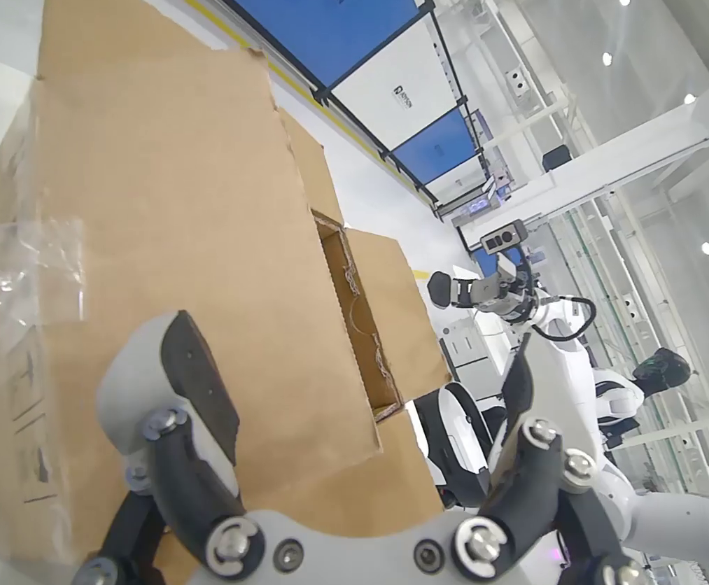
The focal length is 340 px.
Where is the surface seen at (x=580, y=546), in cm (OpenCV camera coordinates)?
(5.0, 5.6, 6.5)

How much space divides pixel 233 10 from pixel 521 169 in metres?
5.150

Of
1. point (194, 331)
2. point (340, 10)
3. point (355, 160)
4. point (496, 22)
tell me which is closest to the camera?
point (194, 331)

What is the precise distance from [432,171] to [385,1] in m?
2.576

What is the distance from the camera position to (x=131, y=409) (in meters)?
0.078

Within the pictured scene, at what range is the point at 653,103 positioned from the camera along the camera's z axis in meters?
4.621

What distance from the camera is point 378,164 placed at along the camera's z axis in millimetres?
3811

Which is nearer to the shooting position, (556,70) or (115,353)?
(115,353)

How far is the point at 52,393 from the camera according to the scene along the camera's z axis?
0.123 meters

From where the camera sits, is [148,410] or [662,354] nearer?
[148,410]

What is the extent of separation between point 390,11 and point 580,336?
290.6cm

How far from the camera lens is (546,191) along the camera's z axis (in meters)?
5.161

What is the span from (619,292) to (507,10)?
5.040 meters

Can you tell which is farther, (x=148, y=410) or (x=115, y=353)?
(x=115, y=353)

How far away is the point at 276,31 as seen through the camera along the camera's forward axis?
93.08 inches

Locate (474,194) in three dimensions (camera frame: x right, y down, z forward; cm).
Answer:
(195.3, -158.1, 551.5)

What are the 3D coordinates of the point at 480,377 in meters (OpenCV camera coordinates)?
(1.161, 0.781, 3.001)

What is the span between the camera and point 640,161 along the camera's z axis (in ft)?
14.218

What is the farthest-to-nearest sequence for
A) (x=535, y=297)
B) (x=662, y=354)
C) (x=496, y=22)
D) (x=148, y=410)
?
(x=496, y=22) > (x=662, y=354) > (x=535, y=297) > (x=148, y=410)

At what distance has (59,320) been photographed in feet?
0.446

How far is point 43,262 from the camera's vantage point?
0.463 feet

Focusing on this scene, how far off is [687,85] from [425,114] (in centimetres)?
356.8

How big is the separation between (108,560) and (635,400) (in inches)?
81.67
